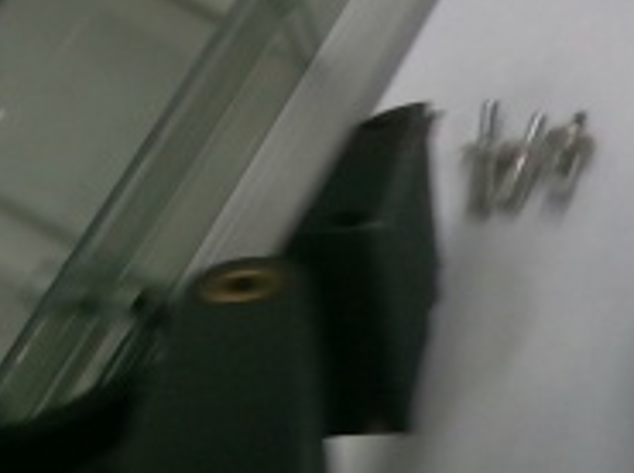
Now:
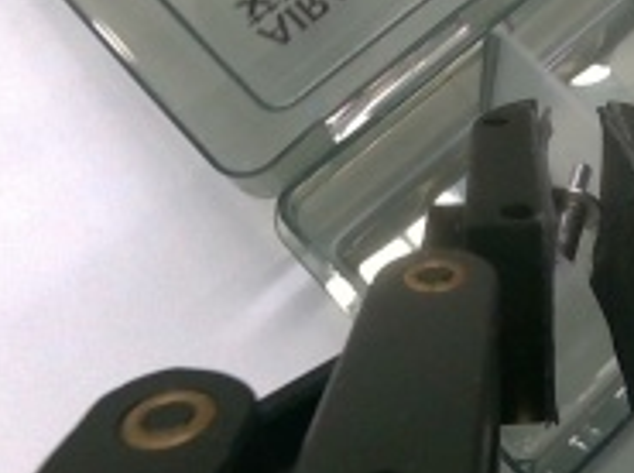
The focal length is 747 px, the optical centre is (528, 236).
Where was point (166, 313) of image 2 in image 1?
out of view
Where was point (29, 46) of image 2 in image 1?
out of view
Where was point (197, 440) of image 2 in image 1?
on the gripper
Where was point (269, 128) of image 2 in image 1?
out of view
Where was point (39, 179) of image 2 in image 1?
out of view
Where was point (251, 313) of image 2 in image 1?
out of view
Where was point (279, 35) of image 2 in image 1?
out of view
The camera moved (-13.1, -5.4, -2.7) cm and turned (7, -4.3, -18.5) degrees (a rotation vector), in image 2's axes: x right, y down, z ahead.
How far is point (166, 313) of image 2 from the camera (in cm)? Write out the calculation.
Same point in image 1: out of view, so can't triangulate
Estimated depth ~ 15.2 cm
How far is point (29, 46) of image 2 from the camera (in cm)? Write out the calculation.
Same point in image 1: out of view, so can't triangulate
Estimated depth ~ 16.1 cm
